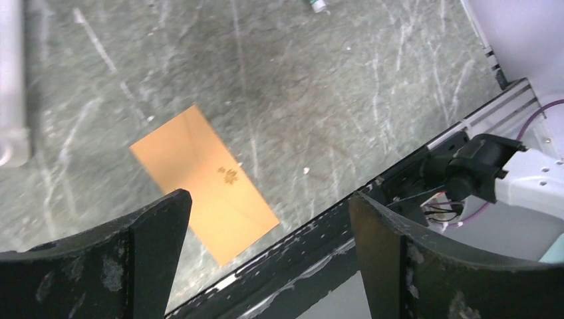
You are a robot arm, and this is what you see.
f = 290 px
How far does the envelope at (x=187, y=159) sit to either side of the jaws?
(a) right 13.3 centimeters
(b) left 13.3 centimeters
b
